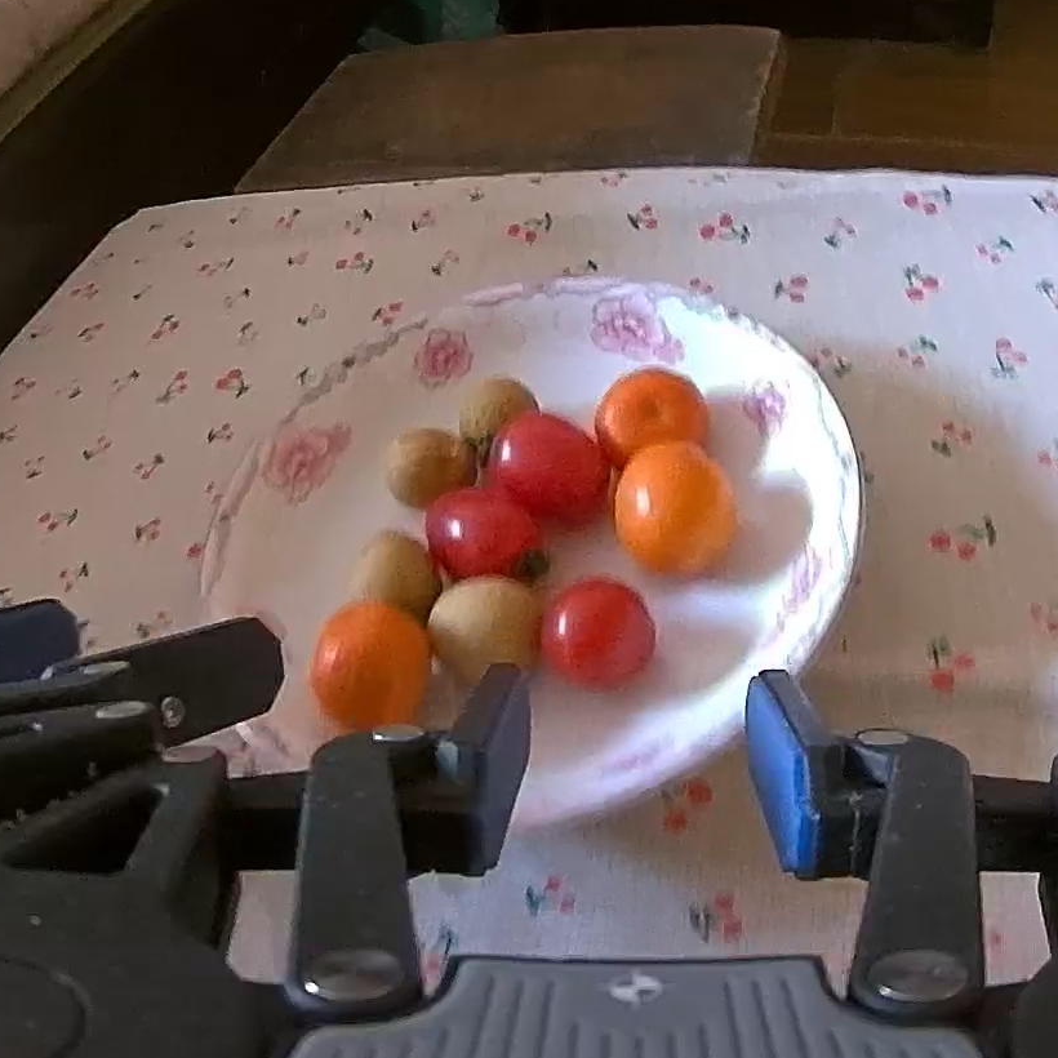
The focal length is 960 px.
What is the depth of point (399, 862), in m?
0.072
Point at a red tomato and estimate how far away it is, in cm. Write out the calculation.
Location: (599, 627)
Endpoints: (547, 607), (649, 658)
Apparent size = sqrt((649 - 547)^2 + (658 - 607)^2) = 114 px
True size ≈ 2.8 cm
Distance from the camera = focal length * true size / apparent size = 960 * 2.8 / 114 = 23.6 cm
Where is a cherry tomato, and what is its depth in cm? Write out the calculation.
Location: (478, 534)
Endpoints: (425, 534), (539, 530)
Apparent size = sqrt((539 - 425)^2 + (534 - 530)^2) = 114 px
True size ≈ 3.2 cm
Distance from the camera = focal length * true size / apparent size = 960 * 3.2 / 114 = 26.9 cm
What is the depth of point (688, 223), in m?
0.369
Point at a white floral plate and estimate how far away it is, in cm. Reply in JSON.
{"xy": [305, 498], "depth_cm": 28.8}
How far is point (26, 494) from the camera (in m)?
0.334
